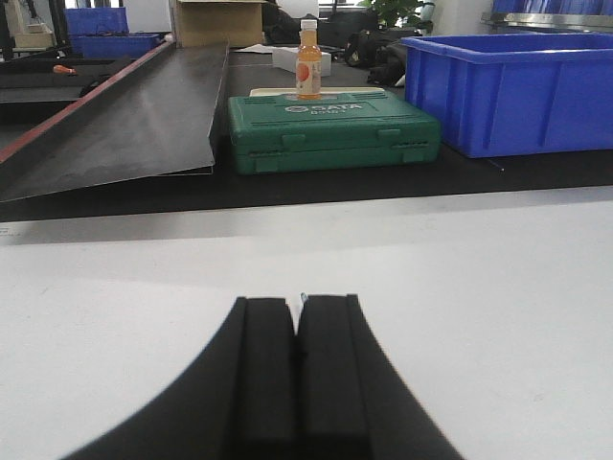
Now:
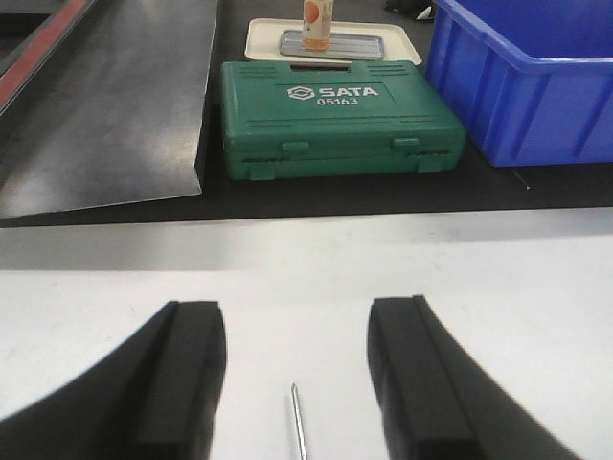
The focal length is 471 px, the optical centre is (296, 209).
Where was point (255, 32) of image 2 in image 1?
[255, 93]
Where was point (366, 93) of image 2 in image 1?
[352, 107]
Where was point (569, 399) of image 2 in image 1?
[558, 300]
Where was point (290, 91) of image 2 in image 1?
[287, 108]
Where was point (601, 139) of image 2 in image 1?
[560, 128]
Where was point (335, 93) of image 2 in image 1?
[326, 108]
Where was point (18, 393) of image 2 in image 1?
[51, 315]
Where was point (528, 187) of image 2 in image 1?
[503, 169]
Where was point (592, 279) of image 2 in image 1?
[570, 229]
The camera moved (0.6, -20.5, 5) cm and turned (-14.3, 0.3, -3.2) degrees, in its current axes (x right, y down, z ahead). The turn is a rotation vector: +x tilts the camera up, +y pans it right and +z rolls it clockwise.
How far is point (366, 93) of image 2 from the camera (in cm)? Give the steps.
Match in image 1: (352, 107)
Lens distortion: small
Corrected for the turn = (352, 107) rotated by (14.3, -0.3, 3.2) degrees = (364, -22)
Disparity in y = -22 − 93 = -115 px
Pixels from centre = -22 − 209 = -231 px
Depth = (focal length × move down − pixels from centre × move ahead) ÷ disparity = (471 × (-20.5) − (-231) × 5) ÷ (-115) = (-9655.5 − (-1155)) ÷ (-115) = -8500.5 ÷ (-115) = 73.9 cm
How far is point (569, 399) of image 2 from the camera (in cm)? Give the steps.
Match in image 1: (558, 300)
Lens distortion: small
Corrected for the turn = (558, 300) rotated by (14.3, -0.3, 3.2) degrees = (547, 195)
Disparity in y = 195 − 399 = -204 px
Pixels from centre = 195 − 209 = -14 px
Depth = (focal length × move down − pixels from centre × move ahead) ÷ disparity = (471 × (-20.5) − (-14) × 5) ÷ (-204) = (-9655.5 − (-70)) ÷ (-204) = -9585.5 ÷ (-204) = 47.0 cm
